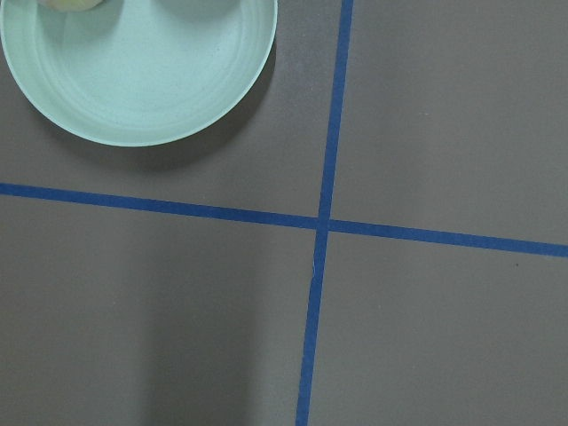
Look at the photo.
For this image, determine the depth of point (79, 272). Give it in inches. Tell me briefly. From the lens, point (79, 272) is about 13.7 in away.
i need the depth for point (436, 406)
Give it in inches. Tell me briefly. From the viewpoint of this photo, point (436, 406) is 13.4 in away.
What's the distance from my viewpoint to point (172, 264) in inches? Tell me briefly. The camera sees point (172, 264) at a depth of 13.7 in.
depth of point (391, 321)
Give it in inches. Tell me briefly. The camera is separated from point (391, 321) by 13.6 in.
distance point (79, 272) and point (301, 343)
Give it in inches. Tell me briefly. The direct distance between point (79, 272) and point (301, 343) works out to 7.8 in.
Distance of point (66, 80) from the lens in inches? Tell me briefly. Point (66, 80) lies at roughly 13.8 in from the camera.
